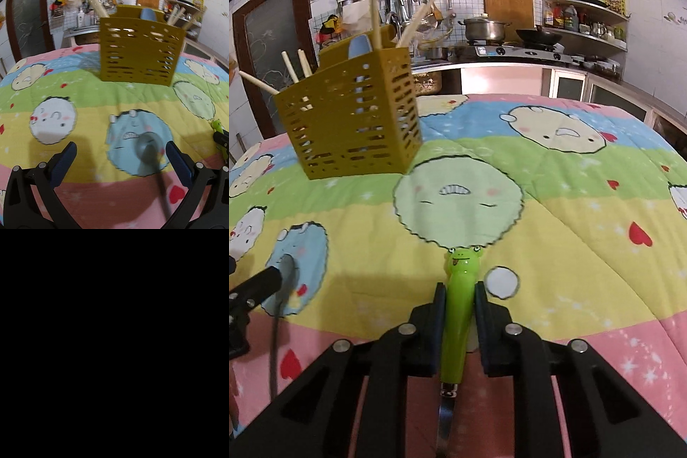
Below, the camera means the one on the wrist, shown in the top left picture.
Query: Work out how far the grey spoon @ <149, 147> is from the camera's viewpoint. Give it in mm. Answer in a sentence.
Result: The depth of the grey spoon @ <149, 147> is 130 millimetres.
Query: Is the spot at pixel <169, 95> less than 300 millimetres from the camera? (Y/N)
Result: Y
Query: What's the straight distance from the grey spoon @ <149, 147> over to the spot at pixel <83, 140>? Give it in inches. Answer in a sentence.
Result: The actual distance between the grey spoon @ <149, 147> and the spot at pixel <83, 140> is close to 3.4 inches.
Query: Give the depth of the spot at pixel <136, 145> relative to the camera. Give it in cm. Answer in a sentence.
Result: The camera is separated from the spot at pixel <136, 145> by 13.4 centimetres.
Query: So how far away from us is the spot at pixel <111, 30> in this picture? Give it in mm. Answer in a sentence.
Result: Measured from the camera, the spot at pixel <111, 30> is 137 millimetres away.
